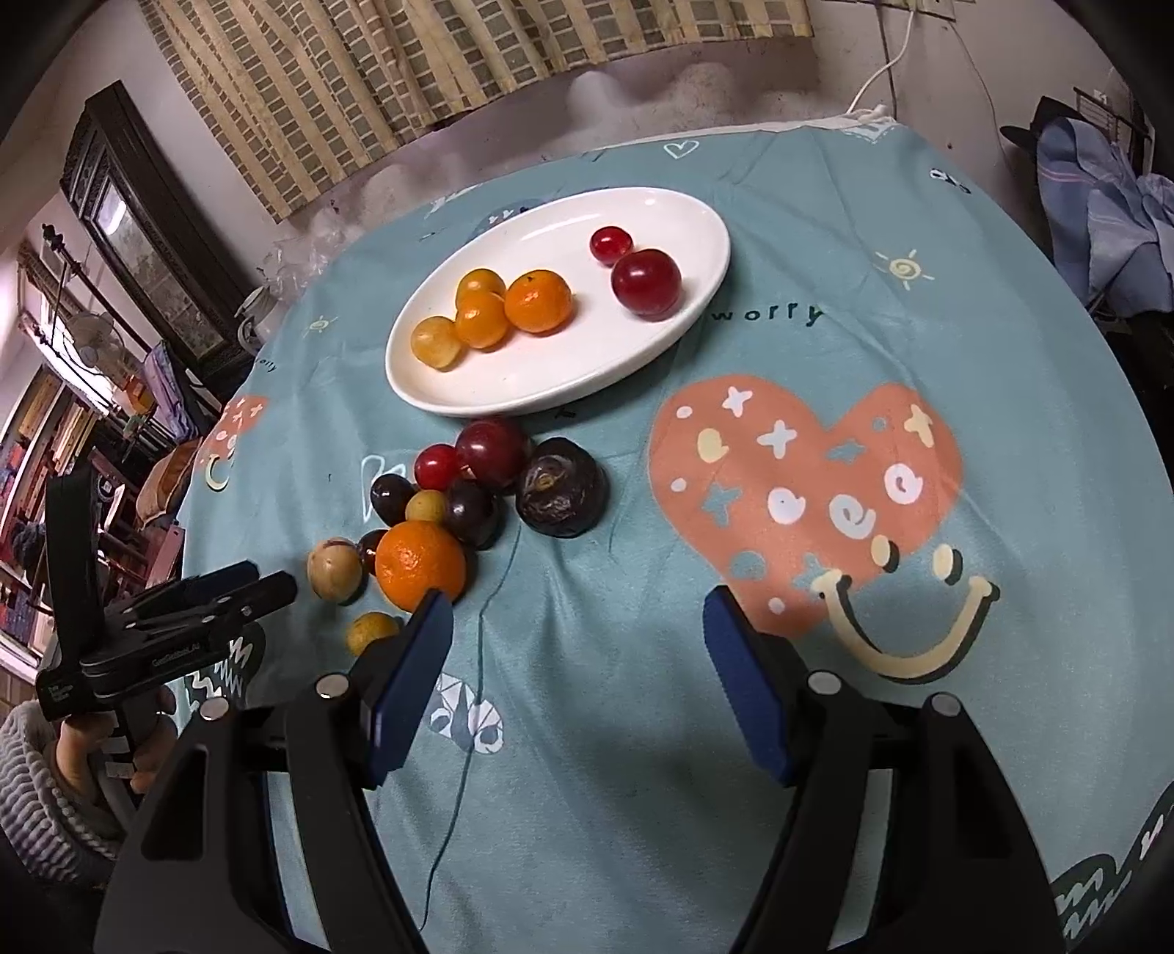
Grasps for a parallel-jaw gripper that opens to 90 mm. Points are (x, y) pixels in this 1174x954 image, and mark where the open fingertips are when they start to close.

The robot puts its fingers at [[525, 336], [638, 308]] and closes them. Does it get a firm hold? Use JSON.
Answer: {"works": false, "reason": "finger_hits_object"}

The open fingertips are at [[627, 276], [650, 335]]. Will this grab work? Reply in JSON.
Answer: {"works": true}

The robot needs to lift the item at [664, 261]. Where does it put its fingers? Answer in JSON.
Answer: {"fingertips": [[616, 332], [682, 267]]}

